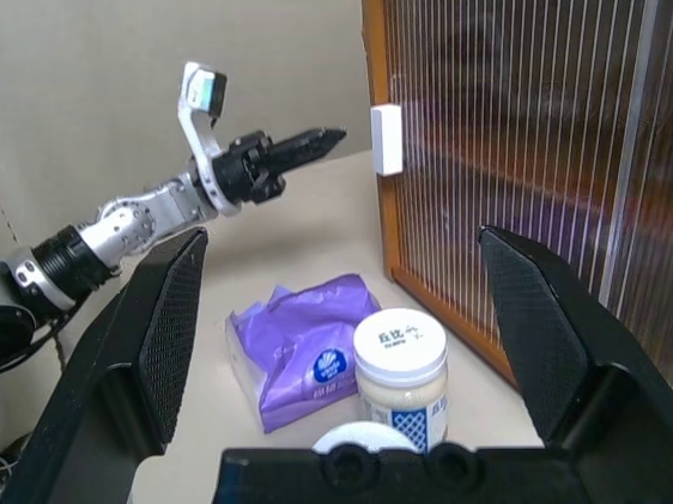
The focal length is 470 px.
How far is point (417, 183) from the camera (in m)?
0.367
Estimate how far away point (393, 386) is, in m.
0.240
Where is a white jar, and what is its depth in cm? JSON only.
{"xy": [400, 342], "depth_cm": 25.1}
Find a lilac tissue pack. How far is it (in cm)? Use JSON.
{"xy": [291, 342], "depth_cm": 30.4}
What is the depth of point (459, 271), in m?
0.347
